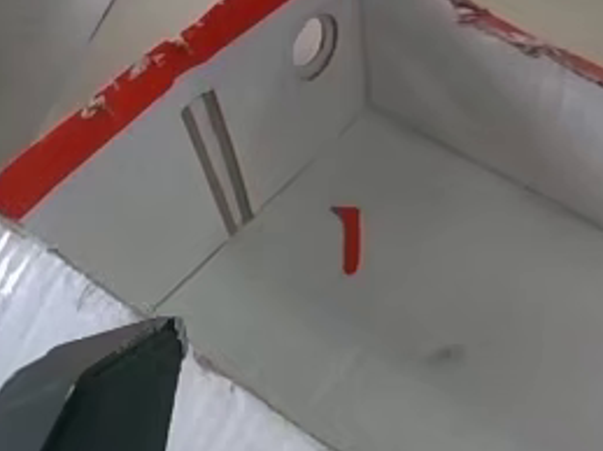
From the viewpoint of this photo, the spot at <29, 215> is 9.7 inches away.
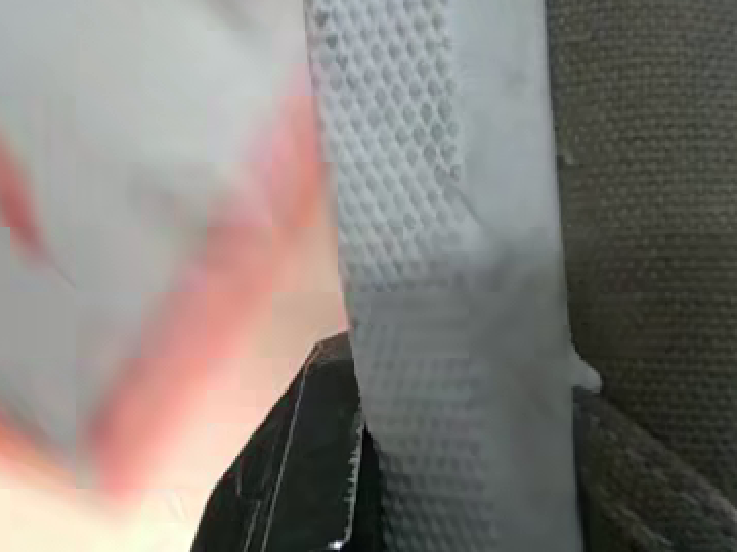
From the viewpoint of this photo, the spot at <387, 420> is 2.7 inches away.
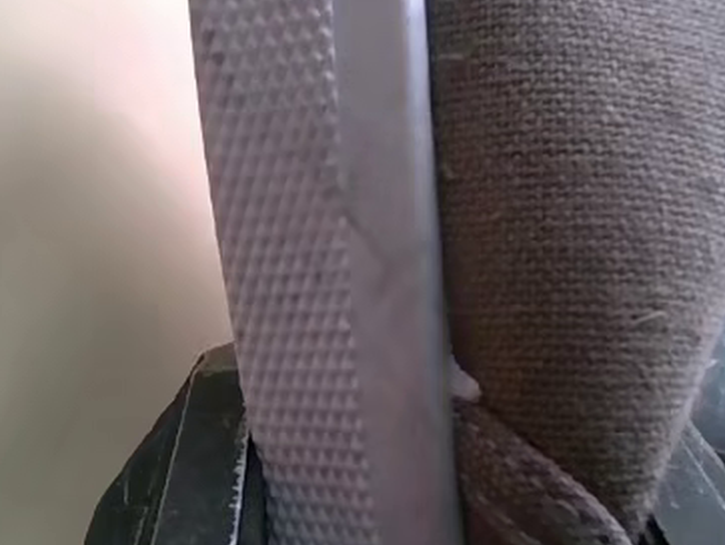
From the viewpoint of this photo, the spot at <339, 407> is 2.5 inches away.
